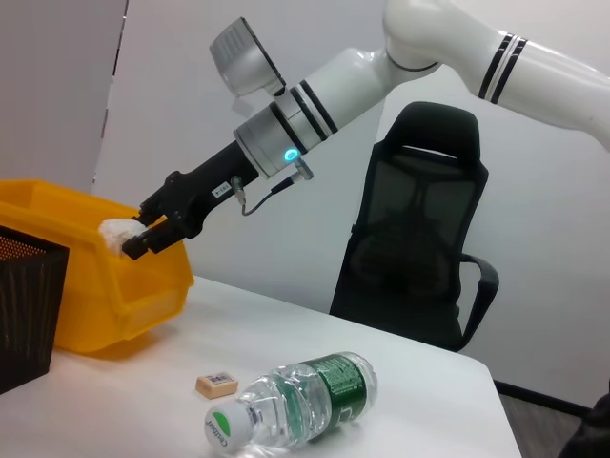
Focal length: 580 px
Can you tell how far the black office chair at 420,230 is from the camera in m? 2.22 meters.
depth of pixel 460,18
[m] 0.49 meters.
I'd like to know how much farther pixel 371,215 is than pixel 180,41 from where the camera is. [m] 1.41 meters.
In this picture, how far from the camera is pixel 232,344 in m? 0.64 meters.
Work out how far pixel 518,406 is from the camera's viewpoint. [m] 2.58 meters.
